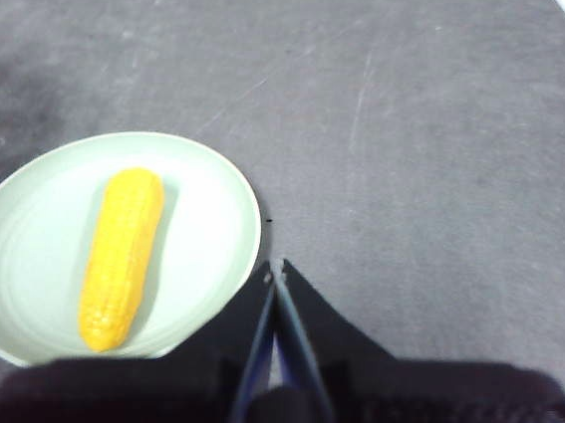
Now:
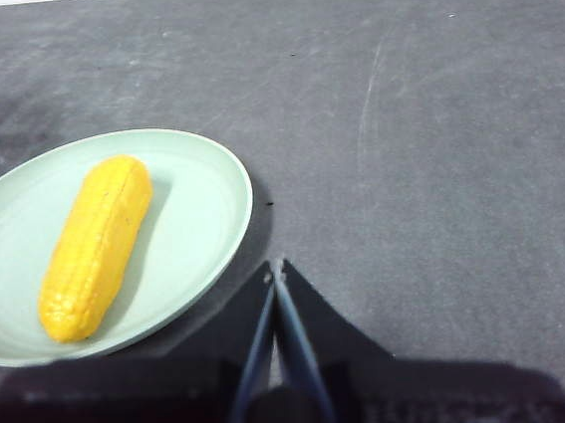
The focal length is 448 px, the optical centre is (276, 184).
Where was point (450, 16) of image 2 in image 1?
[437, 29]
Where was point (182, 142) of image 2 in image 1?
[190, 151]
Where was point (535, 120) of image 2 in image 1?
[498, 160]
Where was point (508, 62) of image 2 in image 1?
[482, 92]
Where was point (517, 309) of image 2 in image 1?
[465, 339]
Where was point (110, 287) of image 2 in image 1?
[137, 300]
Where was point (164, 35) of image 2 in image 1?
[157, 2]
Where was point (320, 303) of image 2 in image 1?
on the gripper
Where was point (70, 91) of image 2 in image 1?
[62, 62]
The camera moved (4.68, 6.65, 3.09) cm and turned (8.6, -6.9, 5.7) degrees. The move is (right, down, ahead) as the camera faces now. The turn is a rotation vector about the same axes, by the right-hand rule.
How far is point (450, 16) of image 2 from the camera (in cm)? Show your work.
Same point in image 1: (437, 29)
Lens distortion: small
Corrected for the turn = (437, 29) rotated by (-8.6, 6.9, -5.7) degrees = (479, 78)
Disparity in y = 78 - 16 = 62 px
Pixels from centre = 78 - 184 = -106 px
Depth = (focal length × move down - pixels from centre × move ahead) / disparity = (448 × 6.65 - (-106) × 3.09) / 62 = (2979.2 - (-327.54)) / 62 = 3306.74 / 62 = 53.3 cm
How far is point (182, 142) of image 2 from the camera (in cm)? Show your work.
Same point in image 1: (190, 151)
Lens distortion: small
Corrected for the turn = (190, 151) rotated by (-8.6, 6.9, -5.7) degrees = (245, 224)
Disparity in y = 224 - 142 = 82 px
Pixels from centre = 224 - 184 = 40 px
Depth = (focal length × move down - pixels from centre × move ahead) / disparity = (448 × 6.65 - 40 × 3.09) / 82 = (2979.2 - 123.6) / 82 = 2855.6 / 82 = 34.8 cm
